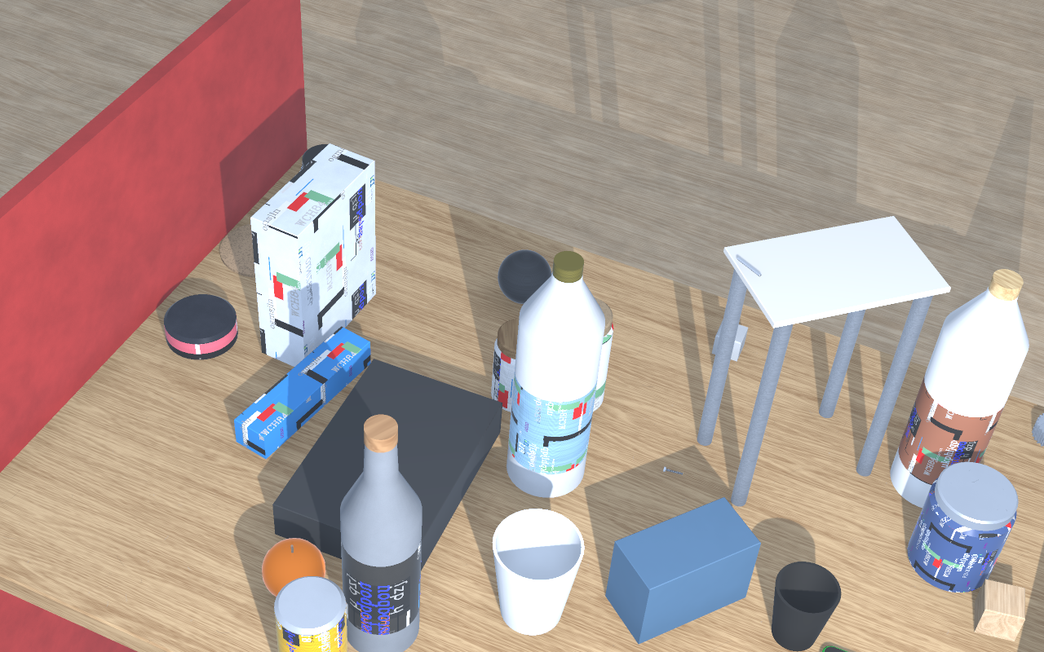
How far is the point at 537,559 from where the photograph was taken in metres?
1.52

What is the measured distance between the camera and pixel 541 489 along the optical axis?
1620 millimetres

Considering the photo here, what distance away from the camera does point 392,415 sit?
5.362 ft

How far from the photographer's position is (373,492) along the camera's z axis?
1322 millimetres

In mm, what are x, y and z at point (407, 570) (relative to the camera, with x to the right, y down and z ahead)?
(-108, 231, 1386)

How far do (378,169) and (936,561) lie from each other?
1.79 meters

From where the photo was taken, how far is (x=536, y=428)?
61.26 inches

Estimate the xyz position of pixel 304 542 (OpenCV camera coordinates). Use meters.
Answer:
(-0.221, 0.220, 1.497)

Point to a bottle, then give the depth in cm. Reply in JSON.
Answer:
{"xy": [555, 382], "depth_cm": 150.2}

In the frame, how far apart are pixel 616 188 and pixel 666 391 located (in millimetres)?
1364

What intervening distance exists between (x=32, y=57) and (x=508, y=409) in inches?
79.73

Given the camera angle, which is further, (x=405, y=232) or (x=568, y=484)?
(x=405, y=232)

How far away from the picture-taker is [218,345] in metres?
1.74

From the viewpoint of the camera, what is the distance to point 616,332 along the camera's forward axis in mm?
1827

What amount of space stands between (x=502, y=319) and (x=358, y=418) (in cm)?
28.0

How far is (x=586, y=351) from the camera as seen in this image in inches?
58.30

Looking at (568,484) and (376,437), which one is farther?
(568,484)

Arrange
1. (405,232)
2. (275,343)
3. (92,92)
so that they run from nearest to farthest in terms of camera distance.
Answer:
(275,343)
(405,232)
(92,92)
